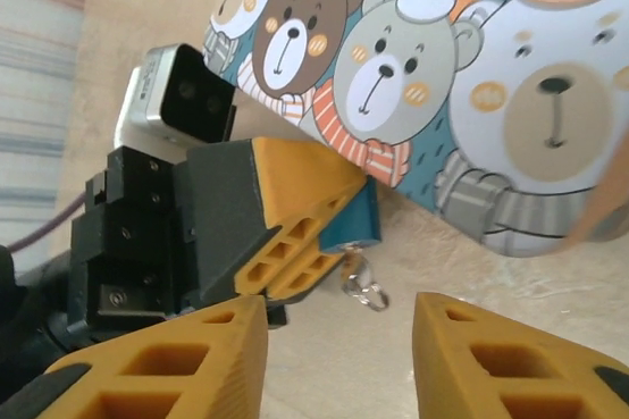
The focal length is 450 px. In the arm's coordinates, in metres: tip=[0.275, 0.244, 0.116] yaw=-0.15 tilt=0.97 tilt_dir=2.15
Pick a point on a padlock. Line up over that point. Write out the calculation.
Padlock: at (361, 214)
Where the gripper would land: (532, 289)
Gap right in the image ≈ -0.037 m
Gap up in the image ≈ 0.028 m
Image right, in the arm's axes = (cos(yaw), sin(yaw)) = (cos(-0.15), sin(-0.15)) = (0.989, -0.149)
Image up, in the arm's axes = (-sin(yaw), cos(yaw)) = (0.149, 0.989)
Move = gap right * image right + gap up * image up = -0.037 * (0.989, -0.149) + 0.028 * (0.149, 0.989) = (-0.032, 0.033) m
New position = tip + move = (0.275, 0.244) + (-0.032, 0.033) = (0.243, 0.277) m
Length of the move = sqrt((-0.032)^2 + 0.033^2) = 0.046 m
Lined up before the move (within 0.02 m)? 0.046 >= 0.02, so no
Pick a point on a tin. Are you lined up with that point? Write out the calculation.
Tin: at (488, 77)
Where the gripper would land: (532, 289)
Gap right in the image ≈ 0.025 m (as if seen from straight overhead; perspective puts the point's pixel left of the landing spot)
Gap up in the image ≈ 0.054 m
Image right, in the arm's axes = (cos(yaw), sin(yaw)) = (cos(-0.15), sin(-0.15)) = (0.989, -0.149)
Image up, in the arm's axes = (-sin(yaw), cos(yaw)) = (0.149, 0.989)
Move = gap right * image right + gap up * image up = 0.025 * (0.989, -0.149) + 0.054 * (0.149, 0.989) = (0.033, 0.050) m
New position = tip + move = (0.275, 0.244) + (0.033, 0.050) = (0.308, 0.294) m
Length of the move = sqrt(0.033^2 + 0.050^2) = 0.060 m
Lined up (within 0.02 m)? 0.060 >= 0.02, so no
